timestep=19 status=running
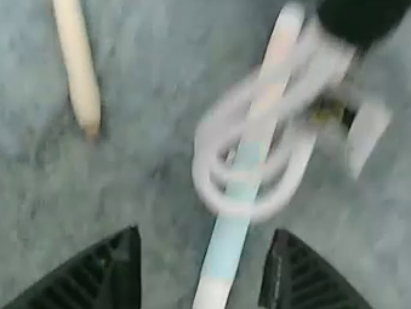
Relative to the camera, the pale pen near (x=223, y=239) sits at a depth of 201 mm.
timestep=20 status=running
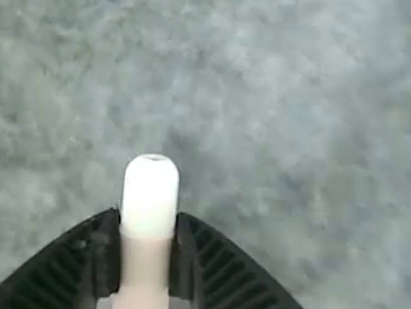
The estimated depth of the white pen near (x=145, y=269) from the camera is 121 mm.
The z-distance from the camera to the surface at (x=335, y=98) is 125 mm.
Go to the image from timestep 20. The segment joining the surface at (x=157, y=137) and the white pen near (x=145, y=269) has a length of 30 mm.
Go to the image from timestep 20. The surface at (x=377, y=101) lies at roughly 126 mm from the camera.
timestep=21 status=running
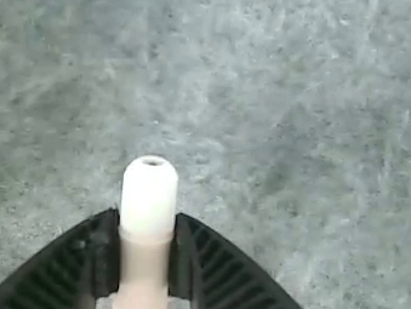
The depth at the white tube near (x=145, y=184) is 116 mm.
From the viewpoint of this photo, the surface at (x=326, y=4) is 187 mm away.
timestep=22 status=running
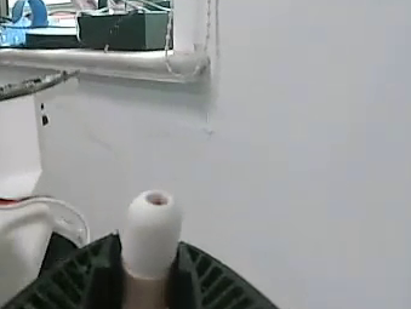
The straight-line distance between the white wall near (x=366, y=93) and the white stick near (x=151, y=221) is 400 mm.
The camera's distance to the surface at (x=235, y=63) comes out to 589 mm.
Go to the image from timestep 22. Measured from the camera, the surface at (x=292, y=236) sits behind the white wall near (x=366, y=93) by 83 mm.
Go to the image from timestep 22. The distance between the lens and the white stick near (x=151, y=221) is 115 mm.
